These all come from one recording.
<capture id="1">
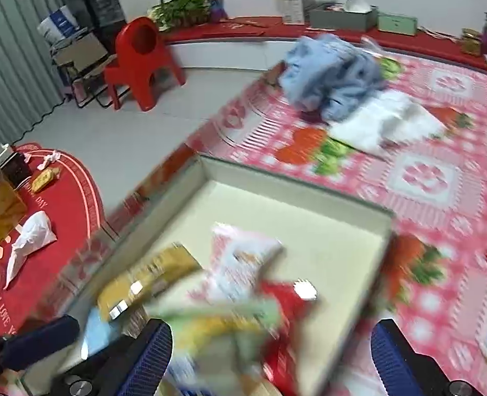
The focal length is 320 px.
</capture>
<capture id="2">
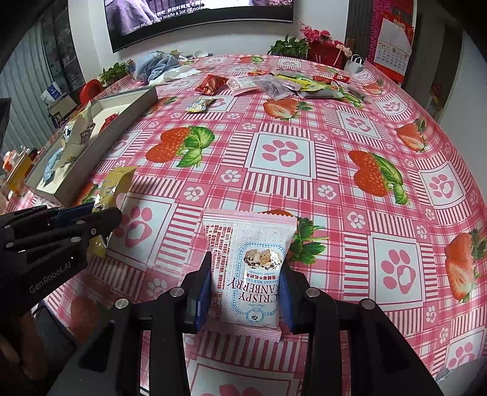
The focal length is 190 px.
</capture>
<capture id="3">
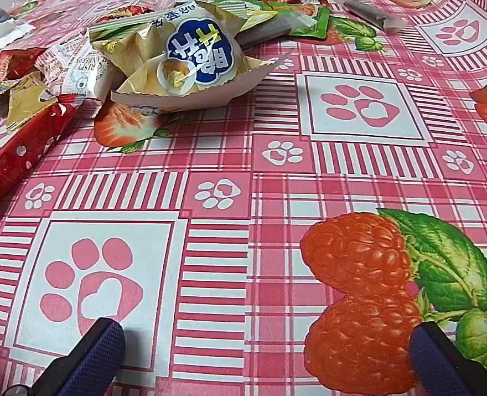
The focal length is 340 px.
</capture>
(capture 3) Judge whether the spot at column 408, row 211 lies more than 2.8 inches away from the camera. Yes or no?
yes

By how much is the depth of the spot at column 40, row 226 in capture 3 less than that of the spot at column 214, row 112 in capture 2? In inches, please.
4.7 inches

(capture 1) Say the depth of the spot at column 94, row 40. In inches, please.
about 85.4 inches

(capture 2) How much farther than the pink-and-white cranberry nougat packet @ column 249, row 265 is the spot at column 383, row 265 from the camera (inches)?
about 1.1 inches

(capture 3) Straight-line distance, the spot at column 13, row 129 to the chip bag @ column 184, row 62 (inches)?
about 4.9 inches

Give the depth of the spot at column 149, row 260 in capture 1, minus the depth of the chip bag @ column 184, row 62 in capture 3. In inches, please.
4.2 inches

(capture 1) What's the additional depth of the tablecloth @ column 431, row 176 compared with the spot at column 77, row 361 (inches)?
about 2.2 inches

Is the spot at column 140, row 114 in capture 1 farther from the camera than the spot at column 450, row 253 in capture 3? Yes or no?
yes

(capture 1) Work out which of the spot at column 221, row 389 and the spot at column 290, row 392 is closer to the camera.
the spot at column 221, row 389

